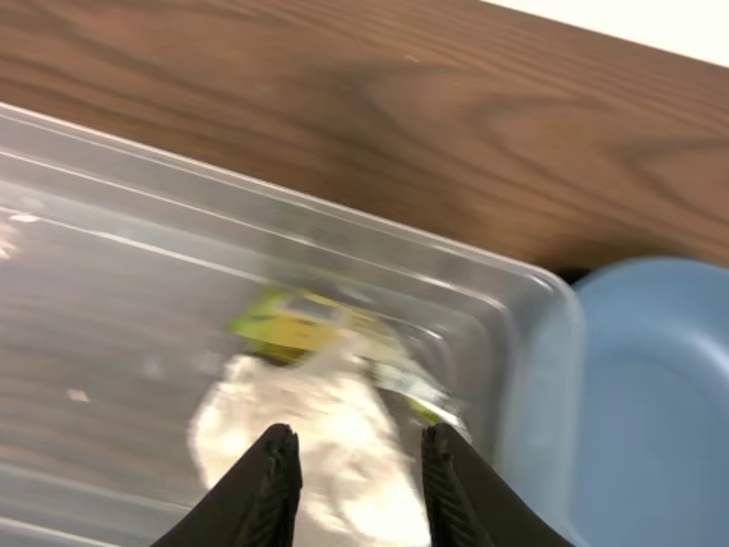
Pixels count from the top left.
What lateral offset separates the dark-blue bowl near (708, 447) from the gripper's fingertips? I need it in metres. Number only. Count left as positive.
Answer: -0.200
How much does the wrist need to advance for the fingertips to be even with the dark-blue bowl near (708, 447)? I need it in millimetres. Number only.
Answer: 135
